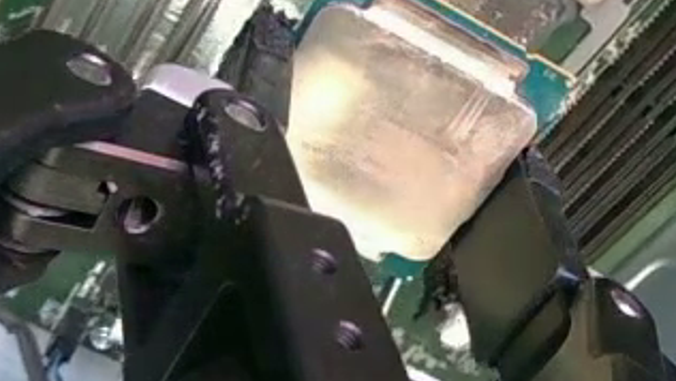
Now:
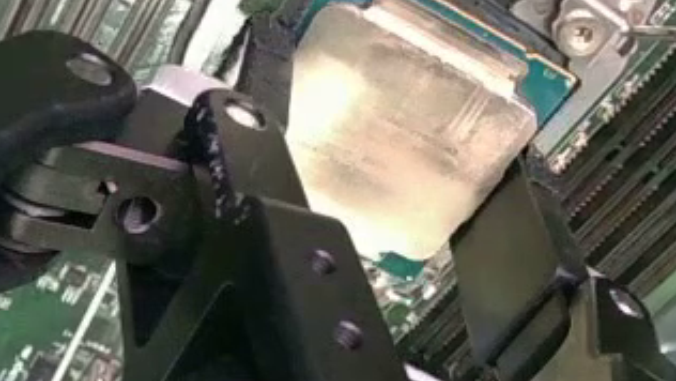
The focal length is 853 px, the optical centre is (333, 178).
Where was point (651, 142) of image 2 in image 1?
[649, 81]
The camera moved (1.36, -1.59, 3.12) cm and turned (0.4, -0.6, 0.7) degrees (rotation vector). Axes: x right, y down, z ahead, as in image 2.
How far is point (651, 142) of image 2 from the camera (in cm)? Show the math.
Match in image 1: (649, 81)
Lens distortion: small
Without the rotation = (649, 81) rotated by (-0.4, 0.6, -0.7) degrees = (658, 83)
Parallax in y = 83 - 142 = -59 px
Pixels from centre = 83 - 178 = -95 px
Depth = (focal length * move down - pixels from centre * move ahead) / parallax = (853 * (-1.59) - (-95) * 3.12) / (-59) = (-1356.27 - (-296.4)) / (-59) = -1059.87 / (-59) = 18.0 cm
